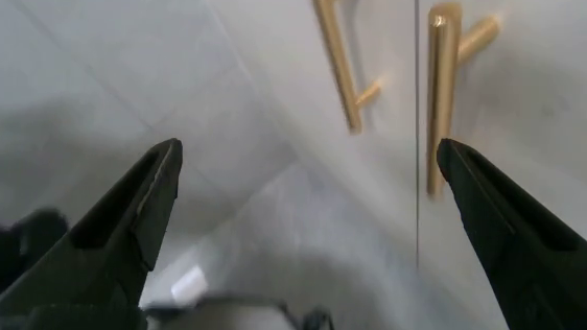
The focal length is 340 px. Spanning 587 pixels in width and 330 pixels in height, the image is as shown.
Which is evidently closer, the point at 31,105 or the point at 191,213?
the point at 31,105

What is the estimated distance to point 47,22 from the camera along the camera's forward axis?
430mm

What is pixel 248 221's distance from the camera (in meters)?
1.043

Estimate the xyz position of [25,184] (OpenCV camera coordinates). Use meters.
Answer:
(-0.461, 0.033, 0.579)

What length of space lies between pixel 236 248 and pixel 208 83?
0.576m

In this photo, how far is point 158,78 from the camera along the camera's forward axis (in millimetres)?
556

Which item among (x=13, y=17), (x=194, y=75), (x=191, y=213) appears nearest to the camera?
(x=13, y=17)

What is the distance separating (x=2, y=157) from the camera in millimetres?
530

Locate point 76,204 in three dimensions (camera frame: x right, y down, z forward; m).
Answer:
(-0.423, 0.077, 0.661)

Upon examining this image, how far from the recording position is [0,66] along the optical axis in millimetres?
436

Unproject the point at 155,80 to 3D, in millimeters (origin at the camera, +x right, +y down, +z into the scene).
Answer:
(-227, -138, 556)

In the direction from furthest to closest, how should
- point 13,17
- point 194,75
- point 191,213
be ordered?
point 191,213
point 194,75
point 13,17

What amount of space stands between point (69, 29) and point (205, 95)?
0.232 m

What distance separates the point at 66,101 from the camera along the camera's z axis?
0.505m

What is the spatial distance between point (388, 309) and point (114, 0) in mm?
783

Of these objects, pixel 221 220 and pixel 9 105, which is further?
pixel 221 220

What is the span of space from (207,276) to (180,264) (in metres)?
0.105

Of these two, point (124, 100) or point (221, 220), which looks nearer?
point (124, 100)

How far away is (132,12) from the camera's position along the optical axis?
474 mm

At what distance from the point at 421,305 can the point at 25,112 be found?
2.661ft

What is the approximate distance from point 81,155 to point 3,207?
0.163 metres

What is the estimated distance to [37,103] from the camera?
48.8 cm

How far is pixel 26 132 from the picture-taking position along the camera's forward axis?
1.689ft
